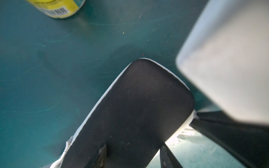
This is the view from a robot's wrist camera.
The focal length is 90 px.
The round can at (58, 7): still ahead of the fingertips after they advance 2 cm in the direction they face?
Yes
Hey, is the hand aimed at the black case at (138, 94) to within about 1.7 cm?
No
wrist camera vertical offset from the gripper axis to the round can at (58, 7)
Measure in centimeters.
Up: 11.3 cm
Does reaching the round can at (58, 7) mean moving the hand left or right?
Left
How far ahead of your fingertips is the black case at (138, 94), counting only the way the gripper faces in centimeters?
~1.8 cm
